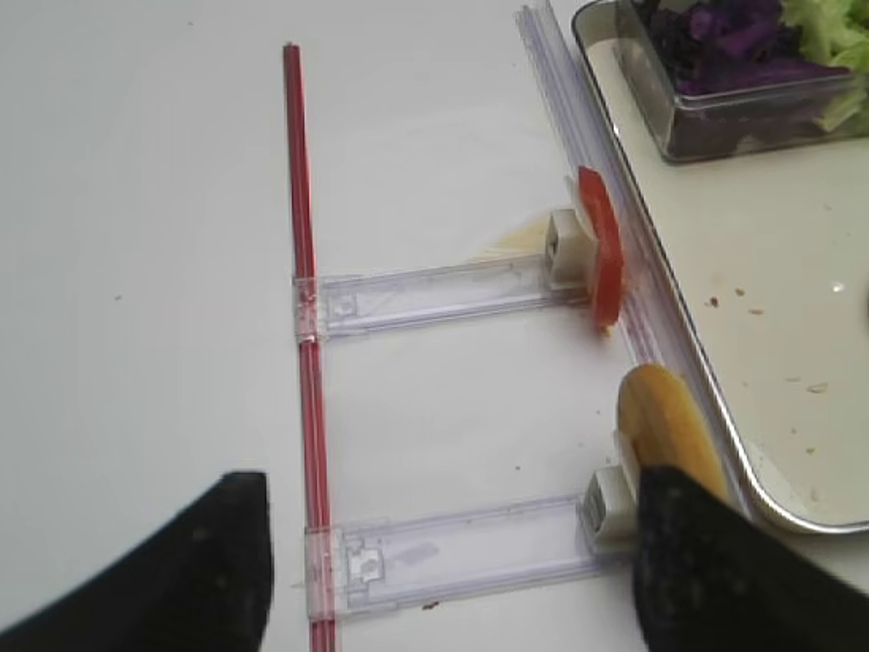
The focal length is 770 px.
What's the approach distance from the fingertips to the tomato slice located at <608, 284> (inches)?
9.4 inches
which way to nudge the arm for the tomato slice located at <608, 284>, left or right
right
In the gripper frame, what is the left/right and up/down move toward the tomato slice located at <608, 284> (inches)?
2.9 inches to the right and 1.4 inches down
